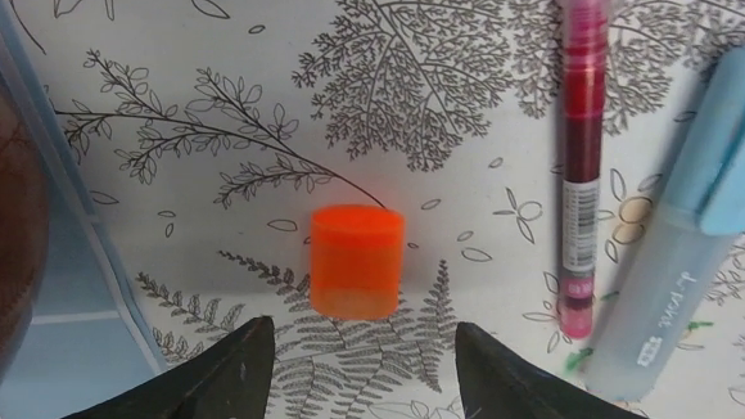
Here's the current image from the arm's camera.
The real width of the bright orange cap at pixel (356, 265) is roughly 2.6cm.
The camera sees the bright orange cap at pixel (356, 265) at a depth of 14.1cm.
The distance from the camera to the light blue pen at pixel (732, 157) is 12.2cm.
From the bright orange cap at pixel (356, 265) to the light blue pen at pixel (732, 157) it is 9.8cm.
